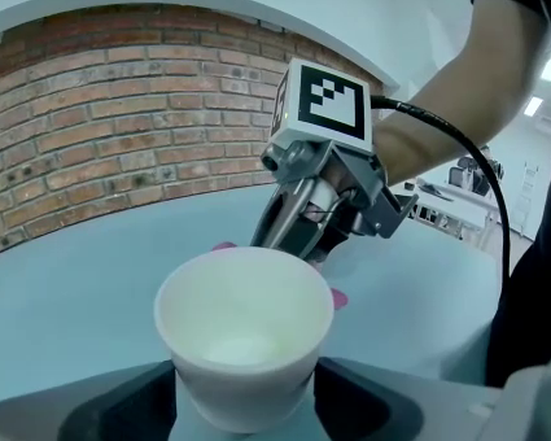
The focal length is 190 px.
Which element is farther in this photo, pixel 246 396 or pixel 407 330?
pixel 407 330

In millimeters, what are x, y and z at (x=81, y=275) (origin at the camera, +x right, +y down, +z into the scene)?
(-306, 74, 208)

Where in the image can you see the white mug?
(243, 337)

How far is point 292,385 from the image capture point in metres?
0.058

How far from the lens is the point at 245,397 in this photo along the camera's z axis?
0.169 ft

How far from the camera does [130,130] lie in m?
0.475

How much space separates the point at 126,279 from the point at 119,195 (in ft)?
1.401

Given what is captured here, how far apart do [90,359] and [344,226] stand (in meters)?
0.268

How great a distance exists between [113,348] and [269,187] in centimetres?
70.2

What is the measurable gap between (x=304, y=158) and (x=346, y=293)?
6.17 inches

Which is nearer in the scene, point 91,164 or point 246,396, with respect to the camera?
point 246,396

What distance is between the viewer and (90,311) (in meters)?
0.148

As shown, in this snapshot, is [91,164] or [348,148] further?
[91,164]

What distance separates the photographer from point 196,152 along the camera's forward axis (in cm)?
62.7

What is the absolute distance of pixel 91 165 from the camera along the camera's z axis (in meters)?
0.422

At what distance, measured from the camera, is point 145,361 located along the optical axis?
113mm

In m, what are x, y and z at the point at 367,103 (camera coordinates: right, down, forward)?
(0.075, -0.096, 0.150)

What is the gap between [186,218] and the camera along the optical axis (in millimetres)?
436
